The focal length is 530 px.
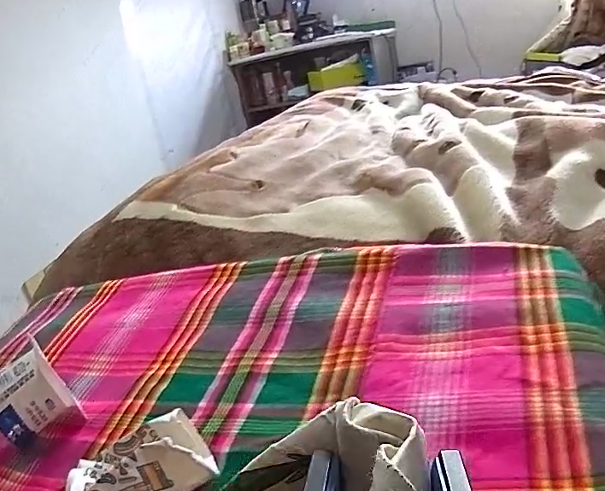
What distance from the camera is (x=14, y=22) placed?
1345mm

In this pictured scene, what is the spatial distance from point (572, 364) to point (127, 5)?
6.583ft

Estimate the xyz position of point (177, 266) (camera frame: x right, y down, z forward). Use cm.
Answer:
(-15.8, 2.3, 65.4)

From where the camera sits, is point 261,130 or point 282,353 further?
point 261,130

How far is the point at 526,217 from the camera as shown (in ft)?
1.94

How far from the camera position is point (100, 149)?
66.56 inches

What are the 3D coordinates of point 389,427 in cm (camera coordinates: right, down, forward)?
(1.9, 4.0, 11.1)

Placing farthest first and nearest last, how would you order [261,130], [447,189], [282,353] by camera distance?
[261,130] → [447,189] → [282,353]

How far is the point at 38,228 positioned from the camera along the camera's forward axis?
144.8 cm

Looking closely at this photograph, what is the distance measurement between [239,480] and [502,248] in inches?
13.48

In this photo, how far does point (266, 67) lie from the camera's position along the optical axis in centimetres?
247.3

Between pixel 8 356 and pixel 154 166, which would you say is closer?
pixel 8 356

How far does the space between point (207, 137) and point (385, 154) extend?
1438 mm

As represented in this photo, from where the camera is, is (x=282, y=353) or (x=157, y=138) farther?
(x=157, y=138)

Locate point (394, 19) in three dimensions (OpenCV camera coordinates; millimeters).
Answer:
(423, -1169, 2488)

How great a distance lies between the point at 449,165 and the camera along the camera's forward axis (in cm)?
75.0

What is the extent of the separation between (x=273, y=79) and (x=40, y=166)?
1.33 m

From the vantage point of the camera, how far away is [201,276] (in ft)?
1.60

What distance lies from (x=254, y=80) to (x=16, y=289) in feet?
5.11

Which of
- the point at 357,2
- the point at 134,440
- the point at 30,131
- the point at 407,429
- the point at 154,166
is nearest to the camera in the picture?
the point at 407,429

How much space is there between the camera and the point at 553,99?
1214mm

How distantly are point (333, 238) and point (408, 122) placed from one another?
599mm

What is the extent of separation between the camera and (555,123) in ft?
2.55
